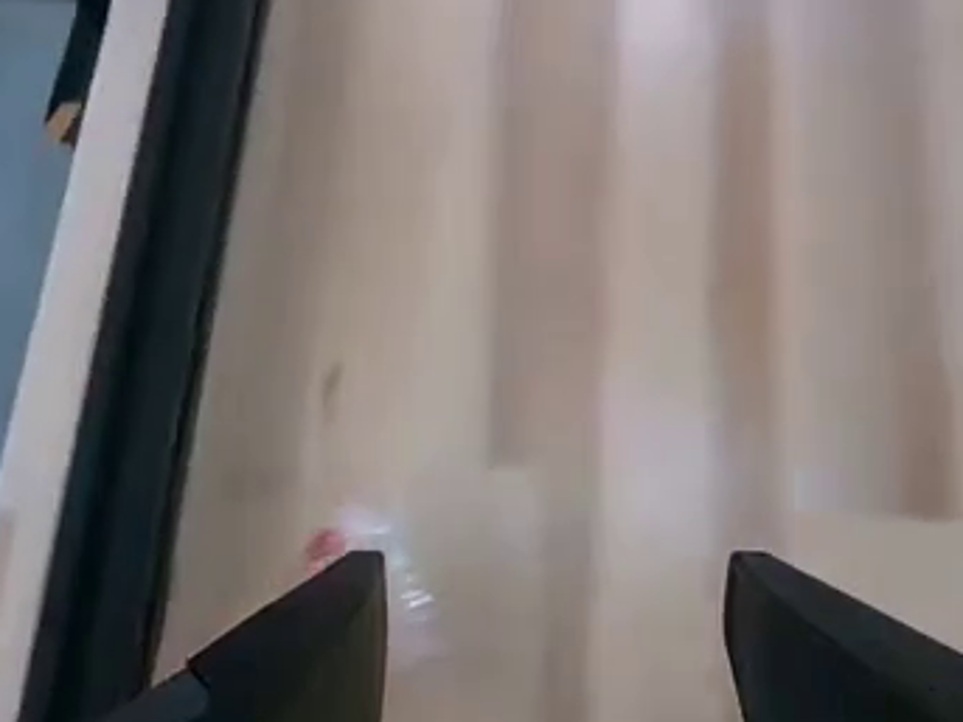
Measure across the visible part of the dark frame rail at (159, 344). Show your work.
Real size ≈ 2.4 cm
Edge pixels: (102, 333), (204, 354)
Size in the image = sqrt((204 - 102)^2 + (354 - 333)^2) = 104 px
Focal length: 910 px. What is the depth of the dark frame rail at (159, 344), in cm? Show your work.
Distance from the camera = focal length * real size / size in the image = 910 * 2.4 / 104 = 21.0 cm
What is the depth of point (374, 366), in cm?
22.4
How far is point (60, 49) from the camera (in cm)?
125.9
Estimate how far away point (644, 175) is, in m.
0.24
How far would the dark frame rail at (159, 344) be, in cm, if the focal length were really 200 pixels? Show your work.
Distance from the camera = focal length * real size / size in the image = 200 * 2.4 / 104 = 4.6 cm
